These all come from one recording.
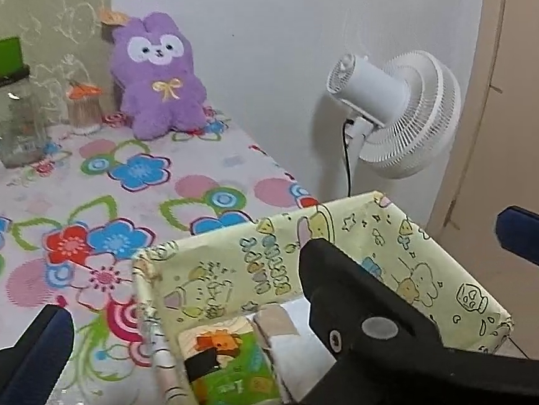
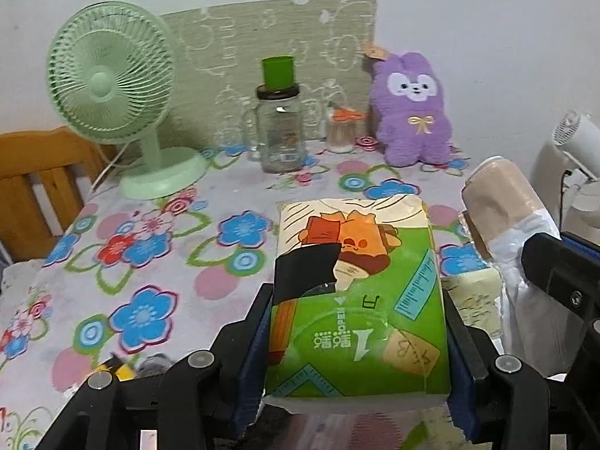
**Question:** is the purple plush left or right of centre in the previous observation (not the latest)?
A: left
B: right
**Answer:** A

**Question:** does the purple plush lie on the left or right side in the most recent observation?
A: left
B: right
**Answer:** B

